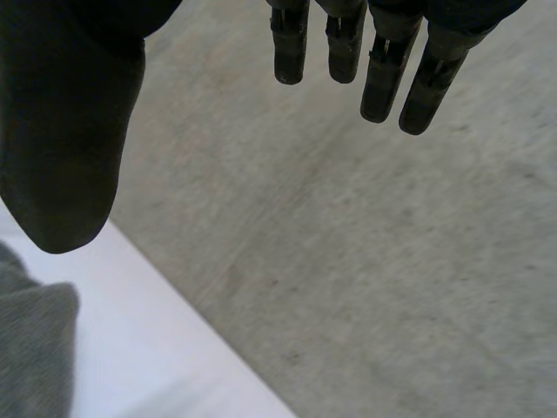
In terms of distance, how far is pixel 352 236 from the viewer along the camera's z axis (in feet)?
2.011

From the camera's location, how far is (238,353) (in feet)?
2.126

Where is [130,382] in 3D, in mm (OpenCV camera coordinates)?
(-199, 243, 468)

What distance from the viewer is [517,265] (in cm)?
53.6

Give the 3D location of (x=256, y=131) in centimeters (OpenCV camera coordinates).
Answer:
(-3.9, -15.1, 69.3)

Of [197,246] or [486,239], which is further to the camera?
[197,246]

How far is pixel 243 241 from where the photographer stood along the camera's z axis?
2.208 ft

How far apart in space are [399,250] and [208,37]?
1.974 feet

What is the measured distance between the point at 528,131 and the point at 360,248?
13.04 inches

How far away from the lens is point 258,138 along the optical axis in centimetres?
69.0

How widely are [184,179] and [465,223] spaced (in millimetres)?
540

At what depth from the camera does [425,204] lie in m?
0.585

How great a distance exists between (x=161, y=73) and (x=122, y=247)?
40.1 centimetres

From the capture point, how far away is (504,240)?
54.5cm

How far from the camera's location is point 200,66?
753mm

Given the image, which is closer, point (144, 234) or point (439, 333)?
point (439, 333)

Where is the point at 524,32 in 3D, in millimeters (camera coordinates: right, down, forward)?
(419, -292, 571)

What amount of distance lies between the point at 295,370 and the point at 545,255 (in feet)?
1.474

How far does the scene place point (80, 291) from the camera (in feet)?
1.797

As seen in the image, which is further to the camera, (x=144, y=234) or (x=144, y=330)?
(x=144, y=234)

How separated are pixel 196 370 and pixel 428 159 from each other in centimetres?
52.7
